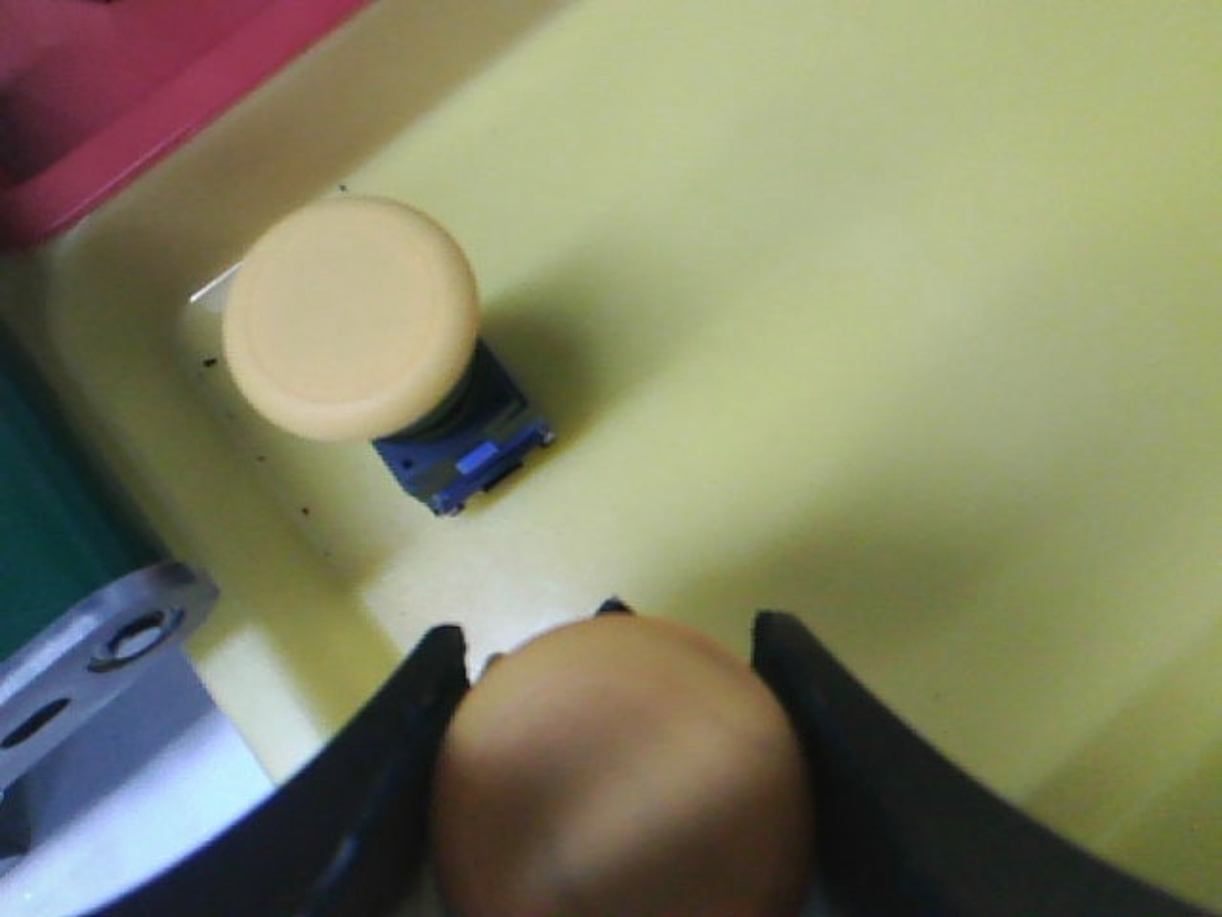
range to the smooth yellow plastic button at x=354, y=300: 0.142 meters.
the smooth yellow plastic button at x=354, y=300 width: 0.038 meters.
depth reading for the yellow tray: 0.218 meters.
